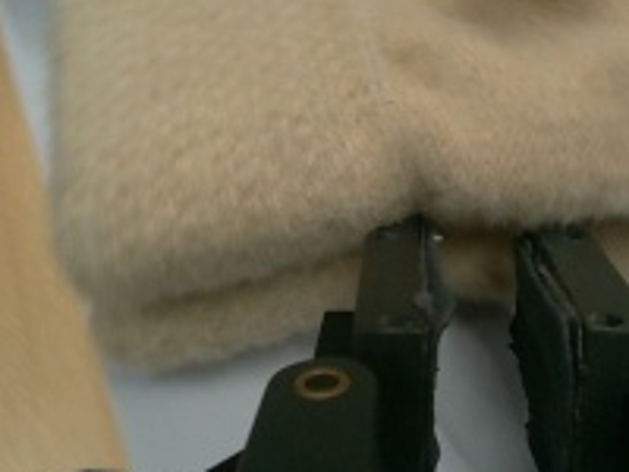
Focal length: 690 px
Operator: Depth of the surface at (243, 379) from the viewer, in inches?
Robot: 4.4
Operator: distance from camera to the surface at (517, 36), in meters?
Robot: 0.103
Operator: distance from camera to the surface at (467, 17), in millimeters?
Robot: 107
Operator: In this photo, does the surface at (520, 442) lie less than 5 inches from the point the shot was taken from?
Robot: Yes.
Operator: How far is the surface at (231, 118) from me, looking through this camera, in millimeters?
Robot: 99
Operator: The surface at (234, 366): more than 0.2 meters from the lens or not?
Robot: No.
